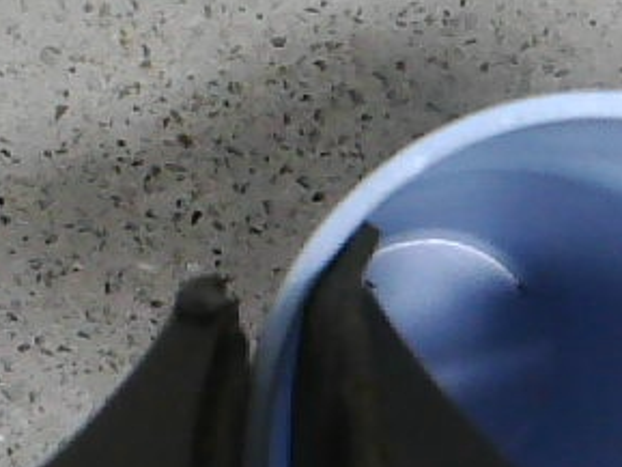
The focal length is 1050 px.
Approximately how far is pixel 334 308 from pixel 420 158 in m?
0.019

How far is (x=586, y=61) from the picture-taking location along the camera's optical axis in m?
0.222

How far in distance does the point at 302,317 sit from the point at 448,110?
116mm

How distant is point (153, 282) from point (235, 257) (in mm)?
17

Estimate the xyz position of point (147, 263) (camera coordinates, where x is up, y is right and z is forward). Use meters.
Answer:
(-0.006, -0.034, 0.218)

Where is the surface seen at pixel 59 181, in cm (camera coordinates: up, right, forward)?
(1.1, -5.2, 21.7)

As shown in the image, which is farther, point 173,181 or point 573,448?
point 173,181

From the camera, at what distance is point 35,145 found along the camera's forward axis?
217mm

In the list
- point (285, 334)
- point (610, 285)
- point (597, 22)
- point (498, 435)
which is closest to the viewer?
point (285, 334)

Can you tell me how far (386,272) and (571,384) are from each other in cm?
3.9

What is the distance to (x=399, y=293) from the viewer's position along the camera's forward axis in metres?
0.204

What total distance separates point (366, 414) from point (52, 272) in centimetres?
13.8

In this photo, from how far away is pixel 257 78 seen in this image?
219mm

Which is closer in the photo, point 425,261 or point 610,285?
point 610,285

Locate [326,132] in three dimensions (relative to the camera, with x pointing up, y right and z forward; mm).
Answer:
(21, 3, 219)

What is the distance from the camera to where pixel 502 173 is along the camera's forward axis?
16.6 centimetres

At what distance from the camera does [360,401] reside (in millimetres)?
93

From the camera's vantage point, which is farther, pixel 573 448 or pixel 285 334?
pixel 573 448

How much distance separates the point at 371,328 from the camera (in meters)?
0.106

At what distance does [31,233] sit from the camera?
0.711 ft

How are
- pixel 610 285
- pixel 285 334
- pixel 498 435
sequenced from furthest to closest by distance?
pixel 498 435 → pixel 610 285 → pixel 285 334

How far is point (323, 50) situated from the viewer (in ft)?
0.721

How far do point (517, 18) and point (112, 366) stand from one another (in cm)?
11.1
